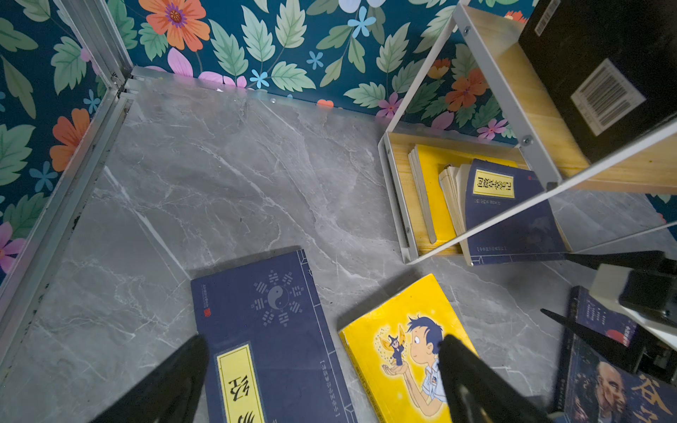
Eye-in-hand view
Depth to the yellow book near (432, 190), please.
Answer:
about 33.7 centimeters
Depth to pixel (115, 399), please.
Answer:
about 21.2 centimeters
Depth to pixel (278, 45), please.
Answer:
about 37.2 centimeters
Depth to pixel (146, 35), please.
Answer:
about 35.7 centimeters
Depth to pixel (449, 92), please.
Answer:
about 44.7 centimeters
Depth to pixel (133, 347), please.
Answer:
about 23.0 centimeters
